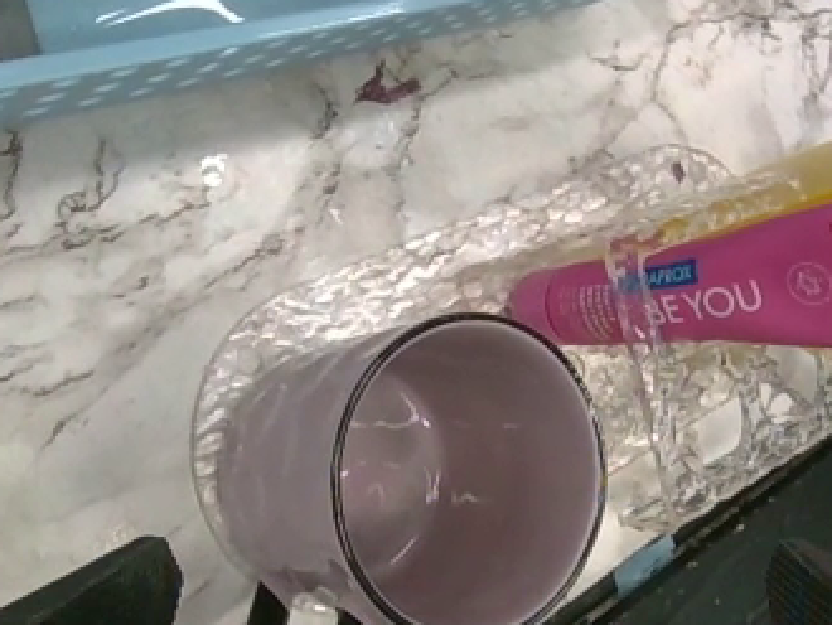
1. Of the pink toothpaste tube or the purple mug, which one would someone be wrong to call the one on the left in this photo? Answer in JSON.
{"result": "the pink toothpaste tube"}
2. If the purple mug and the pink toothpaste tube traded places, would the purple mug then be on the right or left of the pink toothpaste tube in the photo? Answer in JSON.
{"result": "right"}
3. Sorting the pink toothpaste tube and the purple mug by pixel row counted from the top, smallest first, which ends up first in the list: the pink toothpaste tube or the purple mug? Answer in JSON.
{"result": "the pink toothpaste tube"}
